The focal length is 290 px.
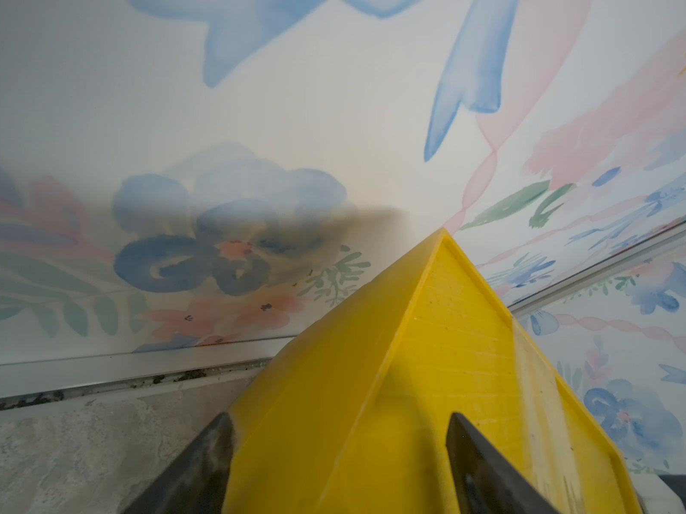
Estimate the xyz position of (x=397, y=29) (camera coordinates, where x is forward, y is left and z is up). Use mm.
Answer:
(117, -22, 86)

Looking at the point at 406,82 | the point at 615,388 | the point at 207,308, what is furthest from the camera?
the point at 615,388

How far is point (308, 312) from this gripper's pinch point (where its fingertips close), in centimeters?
23.9

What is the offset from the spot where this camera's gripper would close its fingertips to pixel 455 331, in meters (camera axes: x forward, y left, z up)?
(0.060, -0.061, 0.014)

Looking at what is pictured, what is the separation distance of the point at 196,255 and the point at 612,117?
1.047 feet

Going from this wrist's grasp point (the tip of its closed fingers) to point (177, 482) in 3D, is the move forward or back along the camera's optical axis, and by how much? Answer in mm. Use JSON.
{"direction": "back", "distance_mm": 31}

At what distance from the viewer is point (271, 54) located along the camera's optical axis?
10.8 cm

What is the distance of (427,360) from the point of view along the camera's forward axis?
126mm

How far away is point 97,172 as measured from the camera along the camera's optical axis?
0.396 ft

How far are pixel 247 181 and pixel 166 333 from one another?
173mm

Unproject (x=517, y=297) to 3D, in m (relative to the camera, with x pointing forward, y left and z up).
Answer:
(0.717, -0.435, -0.096)

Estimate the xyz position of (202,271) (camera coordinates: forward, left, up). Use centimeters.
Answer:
(20.0, 9.8, -1.0)

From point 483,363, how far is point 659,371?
75.1 centimetres

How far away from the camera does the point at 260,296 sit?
25.9 cm

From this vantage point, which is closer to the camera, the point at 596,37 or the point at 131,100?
the point at 131,100

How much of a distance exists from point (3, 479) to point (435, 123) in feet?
1.06

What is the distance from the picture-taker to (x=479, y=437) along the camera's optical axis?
7.9 cm

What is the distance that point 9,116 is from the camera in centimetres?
9.6

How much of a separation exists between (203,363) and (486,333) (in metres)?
0.25

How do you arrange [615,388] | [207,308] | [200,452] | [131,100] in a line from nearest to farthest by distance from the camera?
[200,452]
[131,100]
[207,308]
[615,388]

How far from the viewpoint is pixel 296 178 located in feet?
0.53

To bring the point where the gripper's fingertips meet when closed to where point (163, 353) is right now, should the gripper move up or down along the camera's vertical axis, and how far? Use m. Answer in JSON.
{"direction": "down", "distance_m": 0.032}

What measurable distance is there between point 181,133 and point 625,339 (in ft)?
2.96

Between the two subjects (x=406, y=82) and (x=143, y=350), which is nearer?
(x=406, y=82)

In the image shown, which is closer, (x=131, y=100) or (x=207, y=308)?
(x=131, y=100)

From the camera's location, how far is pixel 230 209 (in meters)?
0.16

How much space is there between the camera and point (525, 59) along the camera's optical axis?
15.1cm
